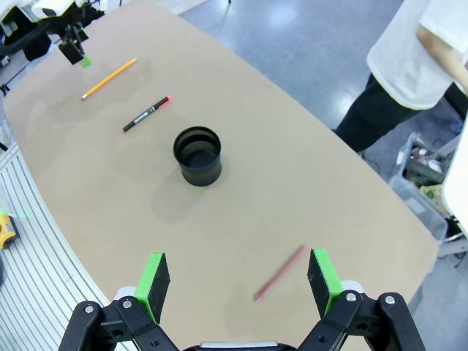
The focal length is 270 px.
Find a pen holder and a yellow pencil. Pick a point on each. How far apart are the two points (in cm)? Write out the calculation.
Pen holder: pixel (197, 145), depth ≈ 51.8 cm
Yellow pencil: pixel (129, 63), depth ≈ 62.5 cm
Offset across the image ≈ 32.2 cm
Depth offset = 62.5 - 51.8 = 10.7 cm
Total distance = √(offset across the image² + depth offset²) = √(32.2² + 10.7²) = 33.9 cm
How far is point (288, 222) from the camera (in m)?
0.512
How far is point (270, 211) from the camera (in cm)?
51.8
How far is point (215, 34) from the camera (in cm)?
195.3
